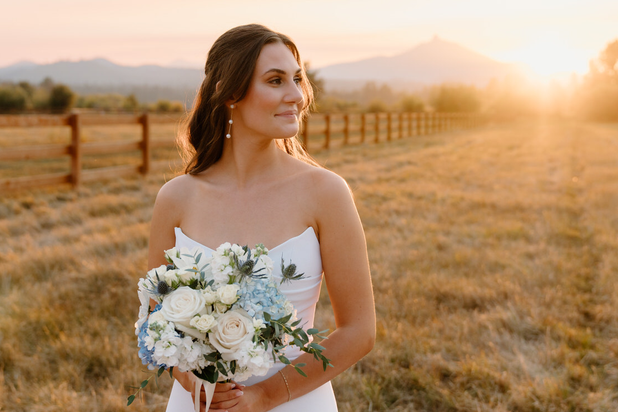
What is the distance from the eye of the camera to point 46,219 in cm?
783

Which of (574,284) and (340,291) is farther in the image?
(574,284)

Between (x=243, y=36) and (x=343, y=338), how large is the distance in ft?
3.46

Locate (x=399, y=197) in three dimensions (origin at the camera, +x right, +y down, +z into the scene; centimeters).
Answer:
(152, -14, 996)

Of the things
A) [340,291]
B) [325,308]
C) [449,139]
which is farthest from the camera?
[449,139]

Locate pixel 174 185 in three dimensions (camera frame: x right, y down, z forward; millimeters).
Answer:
(-494, -74, 2187)

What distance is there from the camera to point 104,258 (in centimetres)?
600

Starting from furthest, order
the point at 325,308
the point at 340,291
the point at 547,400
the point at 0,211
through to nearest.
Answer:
the point at 0,211
the point at 325,308
the point at 547,400
the point at 340,291

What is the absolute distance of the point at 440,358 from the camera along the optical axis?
399cm

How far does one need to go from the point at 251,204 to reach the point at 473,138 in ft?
97.0

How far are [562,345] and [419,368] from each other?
1.07m

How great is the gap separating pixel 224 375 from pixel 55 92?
5453 cm

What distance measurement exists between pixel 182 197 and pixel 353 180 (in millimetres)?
9908

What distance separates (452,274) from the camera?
5741 millimetres

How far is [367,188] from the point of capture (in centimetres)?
1091

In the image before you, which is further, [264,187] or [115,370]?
[115,370]

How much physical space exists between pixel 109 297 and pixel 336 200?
11.6ft

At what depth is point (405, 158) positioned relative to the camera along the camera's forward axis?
1713cm

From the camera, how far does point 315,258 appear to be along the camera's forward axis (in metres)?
1.97

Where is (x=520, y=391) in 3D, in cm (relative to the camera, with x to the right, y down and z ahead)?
(127, 111, 359)

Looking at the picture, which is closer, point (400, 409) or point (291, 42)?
point (291, 42)

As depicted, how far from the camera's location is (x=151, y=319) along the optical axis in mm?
1508

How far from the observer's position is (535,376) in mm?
3794
